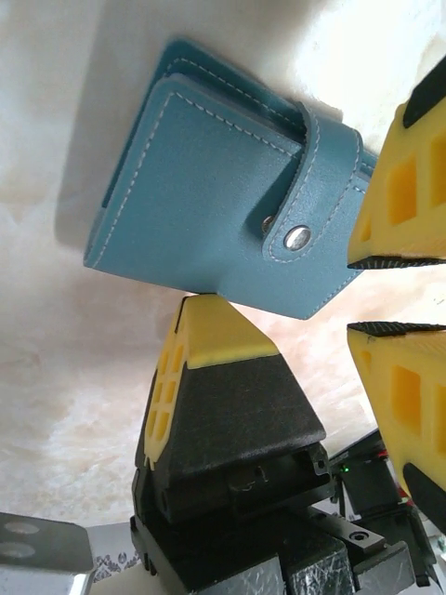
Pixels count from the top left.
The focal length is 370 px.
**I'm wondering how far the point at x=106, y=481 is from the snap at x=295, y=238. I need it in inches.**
14.5

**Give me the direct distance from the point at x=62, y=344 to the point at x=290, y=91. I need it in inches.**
6.1

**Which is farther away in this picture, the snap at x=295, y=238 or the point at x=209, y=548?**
snap at x=295, y=238

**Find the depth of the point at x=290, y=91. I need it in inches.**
4.3

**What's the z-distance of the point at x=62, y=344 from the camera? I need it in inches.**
7.3

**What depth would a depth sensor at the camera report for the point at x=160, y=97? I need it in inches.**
3.5

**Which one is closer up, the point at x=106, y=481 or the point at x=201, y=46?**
point at x=201, y=46

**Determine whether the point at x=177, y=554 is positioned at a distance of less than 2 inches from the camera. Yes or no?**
no

